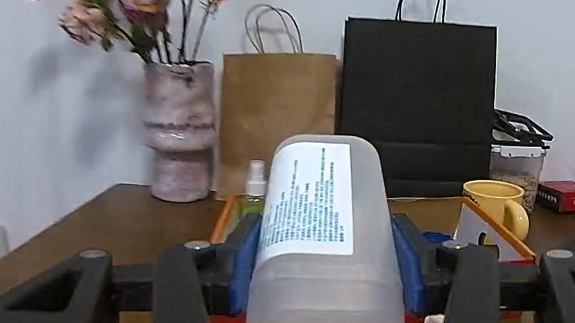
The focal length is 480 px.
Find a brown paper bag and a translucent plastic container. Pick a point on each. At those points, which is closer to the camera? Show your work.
Brown paper bag: at (271, 97), depth: about 83.0 cm
Translucent plastic container: at (325, 293), depth: about 10.4 cm
Comparison: 10.4 < 83.0
Closer: translucent plastic container
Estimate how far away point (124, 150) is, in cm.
91.0
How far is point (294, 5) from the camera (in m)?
0.87
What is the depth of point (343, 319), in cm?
10.0
